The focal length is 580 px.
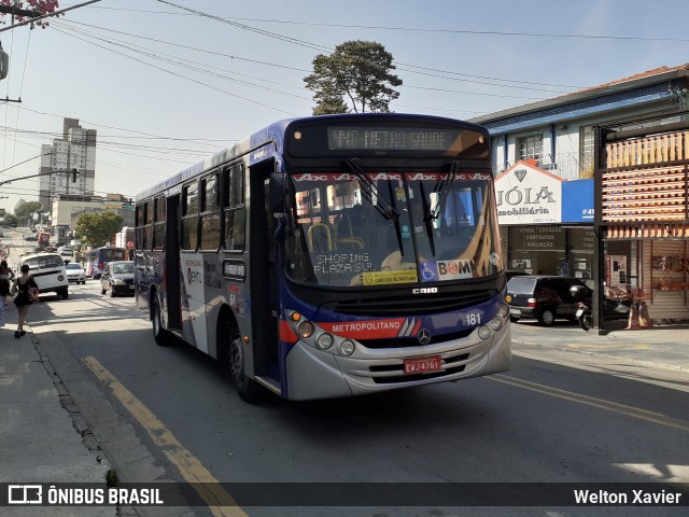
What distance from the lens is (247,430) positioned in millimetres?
6227

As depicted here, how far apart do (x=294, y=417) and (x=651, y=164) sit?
1213 cm

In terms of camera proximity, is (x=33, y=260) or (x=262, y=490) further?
(x=33, y=260)

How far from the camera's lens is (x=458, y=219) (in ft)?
19.7

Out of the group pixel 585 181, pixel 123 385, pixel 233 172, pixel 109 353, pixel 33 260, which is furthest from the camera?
pixel 33 260

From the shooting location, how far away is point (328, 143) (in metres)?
5.84

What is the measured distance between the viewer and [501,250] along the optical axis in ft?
20.9

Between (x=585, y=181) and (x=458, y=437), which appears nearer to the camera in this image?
(x=458, y=437)

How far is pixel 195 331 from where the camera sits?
9203 mm

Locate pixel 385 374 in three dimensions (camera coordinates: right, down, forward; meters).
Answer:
(0.39, 1.09, 5.51)

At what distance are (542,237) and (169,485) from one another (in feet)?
72.5

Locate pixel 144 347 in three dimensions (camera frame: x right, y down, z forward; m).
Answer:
(-4.15, 1.85, 12.13)

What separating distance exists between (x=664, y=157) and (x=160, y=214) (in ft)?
39.1

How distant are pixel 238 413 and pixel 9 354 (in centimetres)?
665

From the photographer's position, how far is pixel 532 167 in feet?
74.1

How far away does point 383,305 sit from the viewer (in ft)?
18.1

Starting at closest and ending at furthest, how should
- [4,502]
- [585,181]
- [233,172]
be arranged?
[4,502] < [233,172] < [585,181]

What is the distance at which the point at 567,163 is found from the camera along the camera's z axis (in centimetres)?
2322

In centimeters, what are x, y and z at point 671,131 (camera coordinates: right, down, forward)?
(802, -310, 1433)

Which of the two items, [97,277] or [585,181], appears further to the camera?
[97,277]

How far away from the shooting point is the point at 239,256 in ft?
22.5

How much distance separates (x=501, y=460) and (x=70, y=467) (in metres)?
3.75

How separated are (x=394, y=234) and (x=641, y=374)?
21.0 feet
